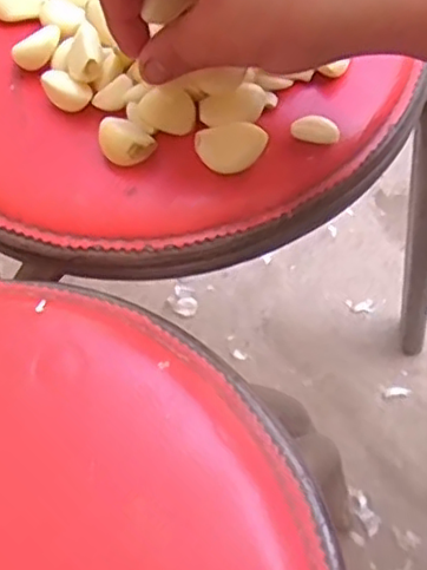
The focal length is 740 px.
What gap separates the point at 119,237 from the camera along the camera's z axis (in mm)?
330

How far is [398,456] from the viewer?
2.323ft

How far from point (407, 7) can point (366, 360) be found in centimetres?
54.5

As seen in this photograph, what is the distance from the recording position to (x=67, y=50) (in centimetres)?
35.7

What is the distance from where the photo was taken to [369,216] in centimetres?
81.9

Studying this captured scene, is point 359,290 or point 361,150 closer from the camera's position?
point 361,150

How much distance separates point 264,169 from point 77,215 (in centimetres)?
8.7

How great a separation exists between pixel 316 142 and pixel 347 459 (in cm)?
44.5

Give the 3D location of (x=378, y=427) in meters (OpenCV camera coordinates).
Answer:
(0.156, 0.134, 0.719)

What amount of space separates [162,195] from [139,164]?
1.8 centimetres

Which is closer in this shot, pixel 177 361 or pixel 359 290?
pixel 177 361

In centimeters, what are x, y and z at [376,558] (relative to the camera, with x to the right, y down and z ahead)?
(14.1, 23.6, 66.6)

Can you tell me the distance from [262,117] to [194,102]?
3.3 cm

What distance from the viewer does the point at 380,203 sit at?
824mm

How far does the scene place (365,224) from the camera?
0.81 metres

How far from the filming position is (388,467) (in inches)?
27.72

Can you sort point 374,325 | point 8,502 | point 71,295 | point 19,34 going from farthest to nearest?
point 374,325 → point 19,34 → point 71,295 → point 8,502

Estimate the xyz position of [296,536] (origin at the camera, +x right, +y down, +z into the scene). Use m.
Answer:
(0.030, 0.089, 0.273)

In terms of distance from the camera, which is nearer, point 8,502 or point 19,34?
point 8,502

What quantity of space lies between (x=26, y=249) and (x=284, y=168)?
0.12m

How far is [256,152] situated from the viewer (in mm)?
324

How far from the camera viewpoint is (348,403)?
0.73 m

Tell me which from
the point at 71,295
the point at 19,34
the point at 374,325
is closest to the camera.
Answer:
the point at 71,295
